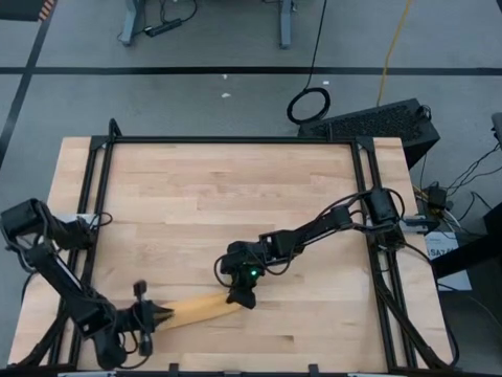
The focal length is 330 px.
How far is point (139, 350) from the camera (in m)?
0.819
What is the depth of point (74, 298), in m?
0.712
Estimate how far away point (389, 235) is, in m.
0.869
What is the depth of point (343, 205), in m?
0.711
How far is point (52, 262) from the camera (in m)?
0.661
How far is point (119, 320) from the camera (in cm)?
79.8
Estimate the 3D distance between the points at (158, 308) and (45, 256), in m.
0.338
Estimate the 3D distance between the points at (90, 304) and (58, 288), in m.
0.079
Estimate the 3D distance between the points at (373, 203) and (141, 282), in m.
0.589
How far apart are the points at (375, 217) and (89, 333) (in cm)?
66.9
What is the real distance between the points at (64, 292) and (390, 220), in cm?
69.3
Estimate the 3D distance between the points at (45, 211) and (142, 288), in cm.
31.1
